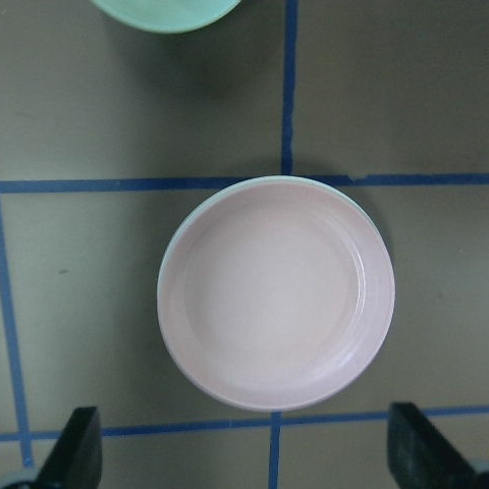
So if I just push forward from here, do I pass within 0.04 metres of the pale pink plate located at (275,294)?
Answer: Nope
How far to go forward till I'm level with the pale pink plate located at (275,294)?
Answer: Approximately 26.3 centimetres
